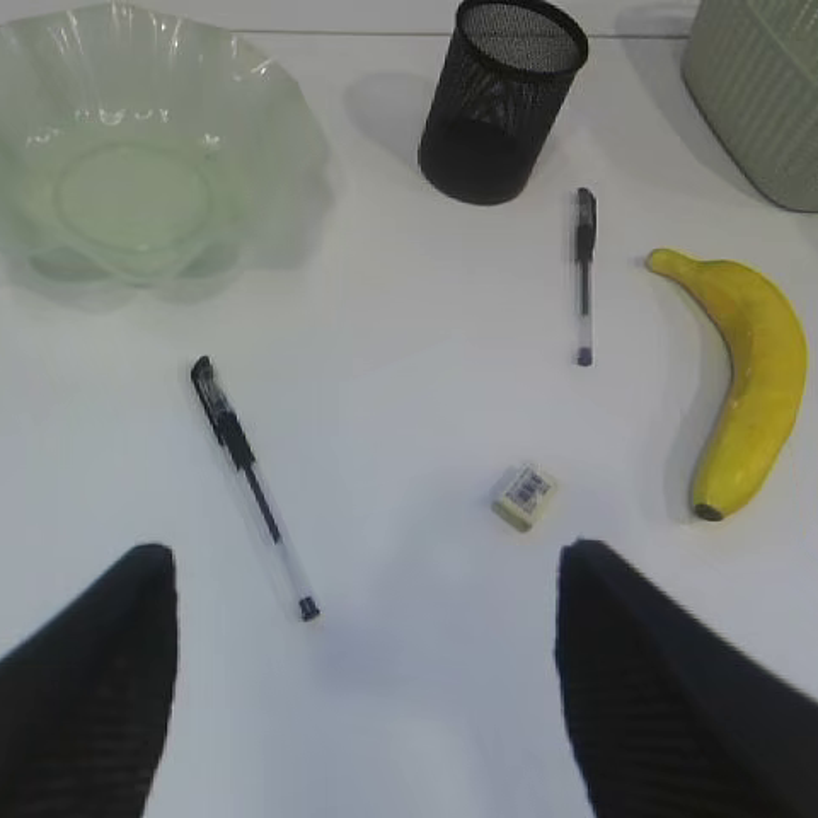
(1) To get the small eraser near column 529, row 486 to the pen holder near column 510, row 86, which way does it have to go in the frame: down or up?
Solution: up
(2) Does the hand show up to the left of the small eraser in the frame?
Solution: yes
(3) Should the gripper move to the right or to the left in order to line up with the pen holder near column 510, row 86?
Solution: right
